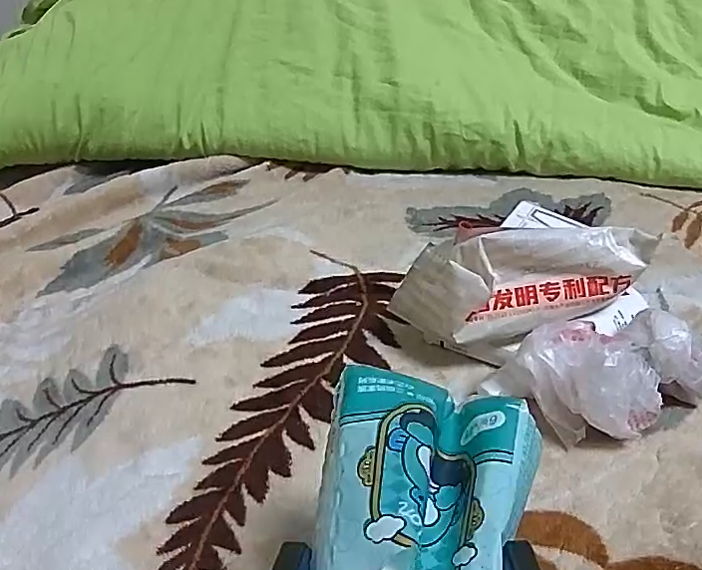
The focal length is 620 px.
distance from the point at 659,3 to the point at 100,243 in m? Roughly is fine. Return JSON.
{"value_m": 0.57}
Which is closest to the camera between the point at 359,568 and the point at 659,3? Return JSON.
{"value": "point at 359,568"}
How far apart are the point at 516,139 and the point at 226,300 in real space, point to point in m? Roughly is fine. Return JSON.
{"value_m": 0.28}
How far from the camera would you say the point at 170,180 is in m? Roughly is fine. Return JSON.
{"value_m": 0.48}
